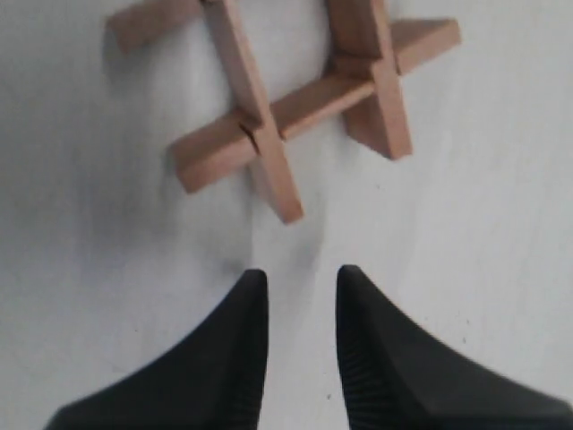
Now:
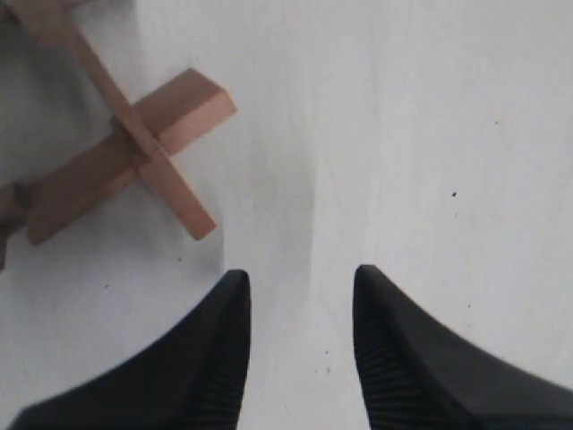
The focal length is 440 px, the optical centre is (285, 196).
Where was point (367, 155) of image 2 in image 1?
[555, 123]
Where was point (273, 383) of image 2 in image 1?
hidden
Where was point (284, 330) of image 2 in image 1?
[439, 282]
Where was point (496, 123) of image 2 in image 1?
out of view
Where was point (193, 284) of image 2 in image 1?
[382, 212]
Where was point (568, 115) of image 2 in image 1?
out of view
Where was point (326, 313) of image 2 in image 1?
[477, 277]
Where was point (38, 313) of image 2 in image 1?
[263, 203]
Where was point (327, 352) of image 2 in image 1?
[467, 318]
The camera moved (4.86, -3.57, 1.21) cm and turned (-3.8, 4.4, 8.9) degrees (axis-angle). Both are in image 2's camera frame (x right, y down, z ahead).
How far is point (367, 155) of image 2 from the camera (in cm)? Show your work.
In image 1: (555, 123)
Lens distortion: small
Corrected for the turn = (555, 123) rotated by (3.8, -4.4, -8.9) degrees = (498, 59)
Disparity in x = 498 − 367 = 131 px
Pixels from centre = 498 − 285 = 213 px
Depth = (focal length × move right − pixels from centre × move ahead) / disparity = (440 × 4.86 − 213 × 1.21) / 131 = (2138.4 − 257.73) / 131 = 1880.67 / 131 = 14.4 cm
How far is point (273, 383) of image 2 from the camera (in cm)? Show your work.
In image 1: hidden, so can't triangulate
Estimated depth ≈ 17.0 cm
